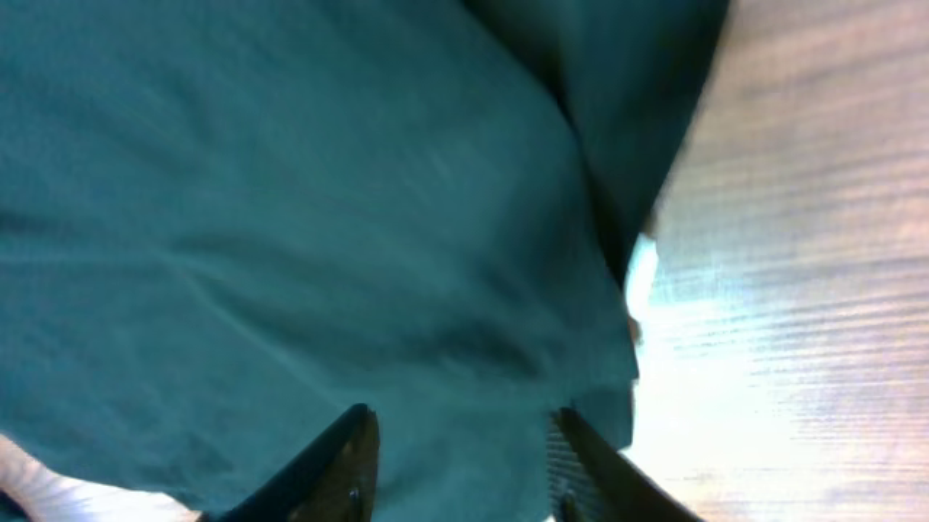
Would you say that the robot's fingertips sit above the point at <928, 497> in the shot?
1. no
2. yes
2
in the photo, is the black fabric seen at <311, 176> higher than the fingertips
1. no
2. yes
2
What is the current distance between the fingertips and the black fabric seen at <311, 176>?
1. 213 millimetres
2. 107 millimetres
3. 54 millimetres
2
